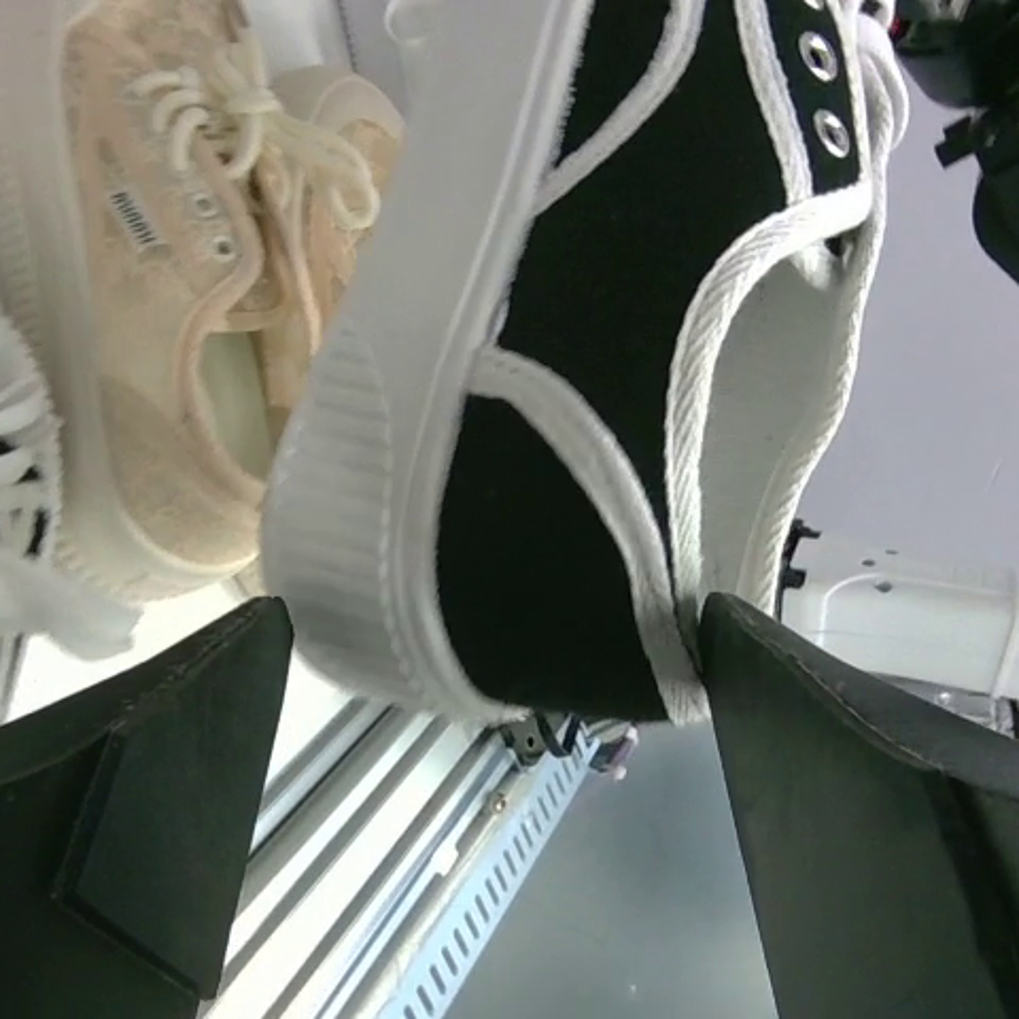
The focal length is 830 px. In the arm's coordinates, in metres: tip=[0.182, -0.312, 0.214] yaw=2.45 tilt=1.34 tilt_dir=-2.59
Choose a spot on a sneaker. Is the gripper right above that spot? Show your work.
Sneaker: pixel (563, 425)
Where the gripper would land: (1, 681)
Gap right in the picture ~ -0.016 m (measured in the arm's xy plane; from this camera angle, the point appears right of the landing spot)
Gap up in the picture ~ 0.024 m
Picture right, in the arm's axes = (cos(yaw), sin(yaw)) = (cos(2.45), sin(2.45)) = (-0.770, 0.638)
Picture up, in the arm's axes = (-sin(yaw), cos(yaw)) = (-0.638, -0.770)
Move = gap right * picture right + gap up * picture up = -0.016 * (-0.770, 0.638) + 0.024 * (-0.638, -0.770) = (-0.003, -0.029) m
Target = tip + move = (0.182, -0.312) + (-0.003, -0.029) = (0.179, -0.341) m
Distance to move = sqrt((-0.003)**2 + (-0.029)**2) = 0.029 m
Lined up (within 0.02 m)? 0.029 >= 0.02, so no
